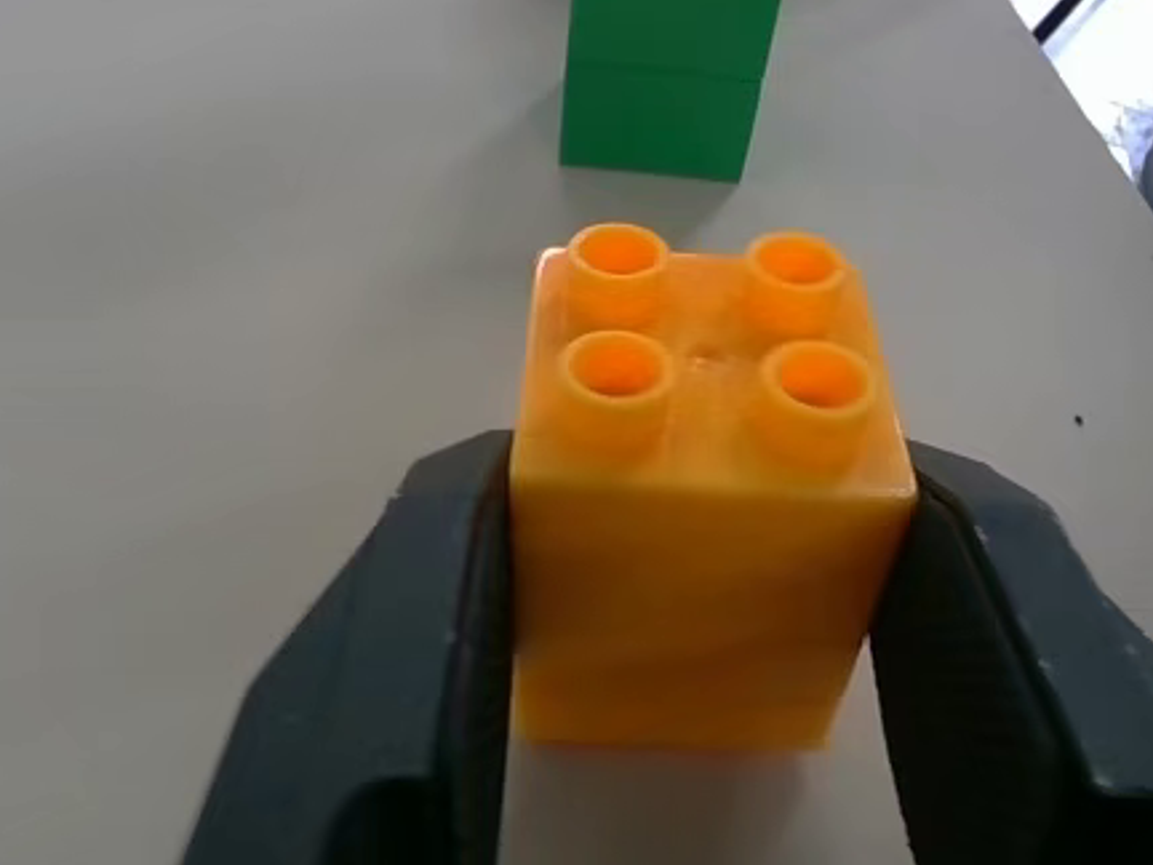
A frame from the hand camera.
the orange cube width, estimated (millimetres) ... 32
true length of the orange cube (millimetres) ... 47
